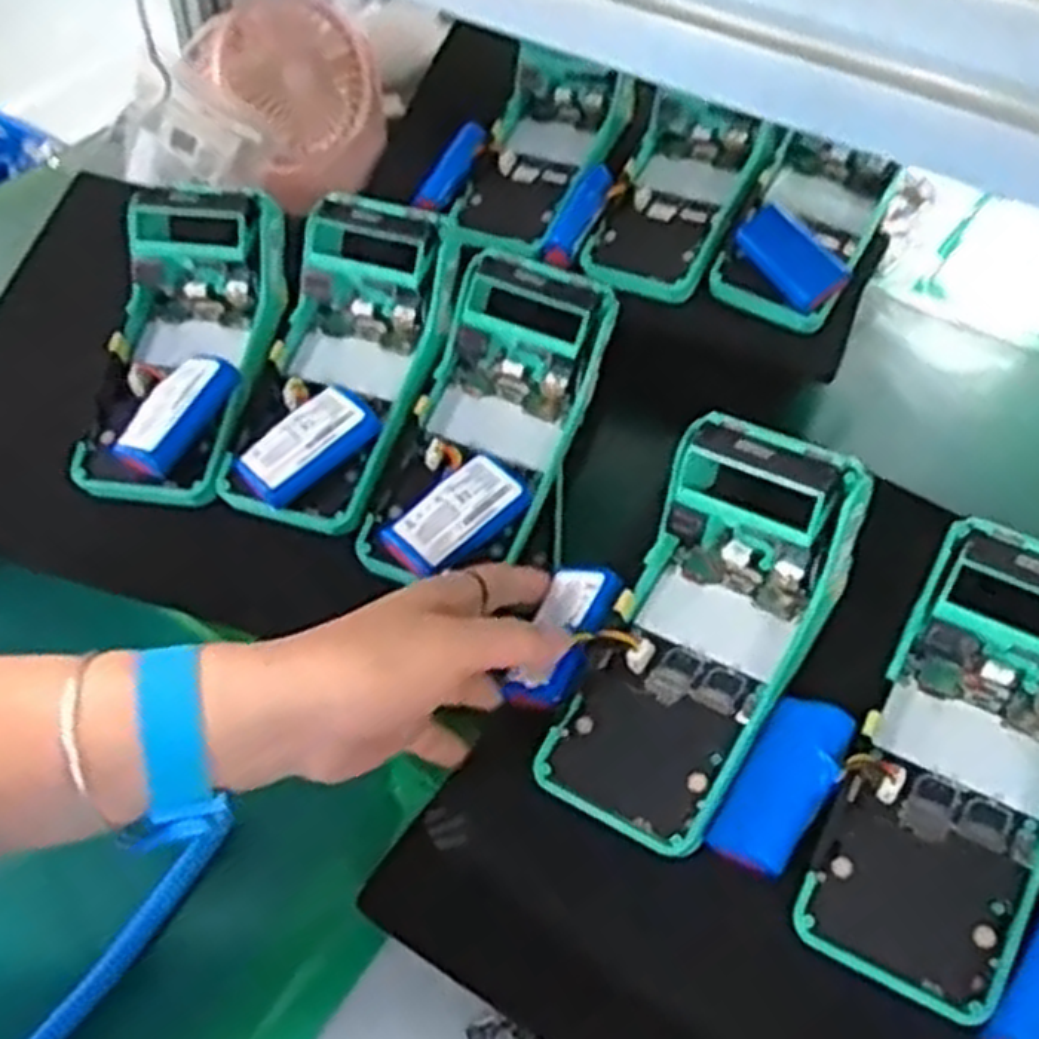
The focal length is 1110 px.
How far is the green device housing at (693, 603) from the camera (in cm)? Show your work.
Endpoints: (798, 438), (616, 831)
True span ≈ 18.0 cm
Apparent span = √((798 − 616)² + (831 − 438)²) = 433 px
Depth = focal length × true span / apparent span = 1110 × 18.0 / 433 = 46.1 cm
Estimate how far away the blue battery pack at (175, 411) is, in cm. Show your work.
Endpoints: (219, 358), (131, 472)
True span ≈ 7.1 cm
Apparent span = √((219 − 131)² + (472 − 358)²) = 144 px
Depth = focal length × true span / apparent span = 1110 × 7.1 / 144 = 54.7 cm
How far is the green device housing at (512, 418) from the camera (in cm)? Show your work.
Endpoints: (539, 262), (408, 583)
True span ≈ 17.1 cm
Apparent span = √((539 − 408)² + (583 − 262)²) = 347 px
Depth = focal length × true span / apparent span = 1110 × 17.1 / 347 = 54.7 cm
